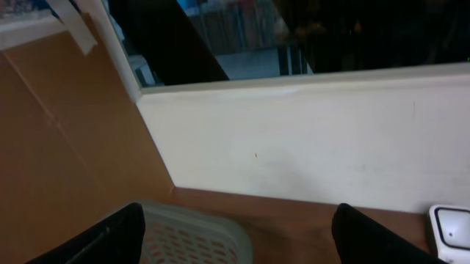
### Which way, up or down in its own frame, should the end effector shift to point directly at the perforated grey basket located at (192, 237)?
down

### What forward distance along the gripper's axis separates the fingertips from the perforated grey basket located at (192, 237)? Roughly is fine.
22 centimetres

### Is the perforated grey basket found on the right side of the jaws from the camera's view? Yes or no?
no

